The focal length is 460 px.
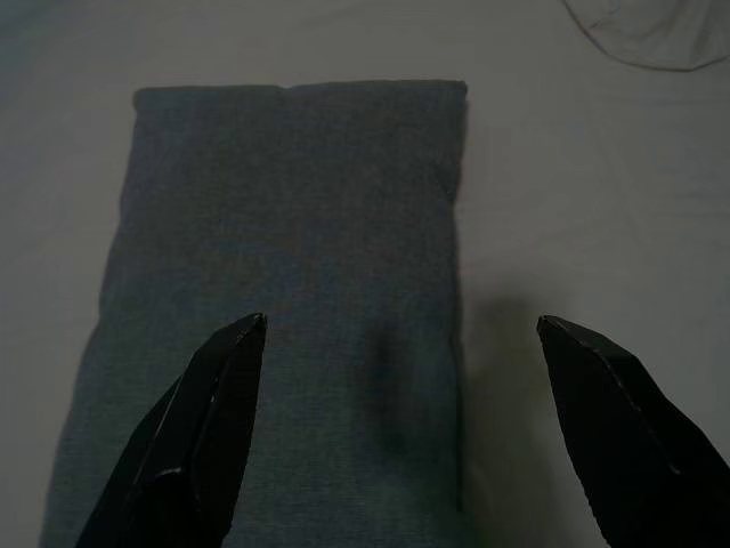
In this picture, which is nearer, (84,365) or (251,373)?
(251,373)

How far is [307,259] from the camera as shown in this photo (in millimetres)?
261

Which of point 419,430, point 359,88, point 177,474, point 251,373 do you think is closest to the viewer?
point 177,474

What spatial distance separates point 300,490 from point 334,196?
15.9 cm

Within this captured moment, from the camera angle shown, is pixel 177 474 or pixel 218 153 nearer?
pixel 177 474

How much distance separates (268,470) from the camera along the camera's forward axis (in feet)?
0.729

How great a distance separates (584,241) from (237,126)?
24.6cm

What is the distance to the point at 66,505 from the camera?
0.758 feet

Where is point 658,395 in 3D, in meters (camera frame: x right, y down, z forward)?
(0.050, 0.021, 0.078)

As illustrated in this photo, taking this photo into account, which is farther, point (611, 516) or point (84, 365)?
point (84, 365)

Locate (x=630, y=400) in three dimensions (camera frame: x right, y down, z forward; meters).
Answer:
(0.044, 0.022, 0.077)

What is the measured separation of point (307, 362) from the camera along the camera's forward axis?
0.783 feet

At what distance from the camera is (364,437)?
0.226m

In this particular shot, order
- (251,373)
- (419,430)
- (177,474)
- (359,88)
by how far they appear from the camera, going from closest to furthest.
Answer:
1. (177,474)
2. (251,373)
3. (419,430)
4. (359,88)

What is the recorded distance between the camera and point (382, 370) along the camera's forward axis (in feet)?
0.784

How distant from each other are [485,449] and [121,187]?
0.288m

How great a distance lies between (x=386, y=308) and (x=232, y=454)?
0.562ft

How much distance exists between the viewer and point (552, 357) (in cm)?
10.5

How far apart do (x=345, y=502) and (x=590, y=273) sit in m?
0.208

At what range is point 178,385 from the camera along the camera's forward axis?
80mm

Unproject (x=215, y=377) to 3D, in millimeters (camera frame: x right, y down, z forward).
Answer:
(-26, 19, 81)

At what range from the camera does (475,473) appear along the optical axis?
259 mm
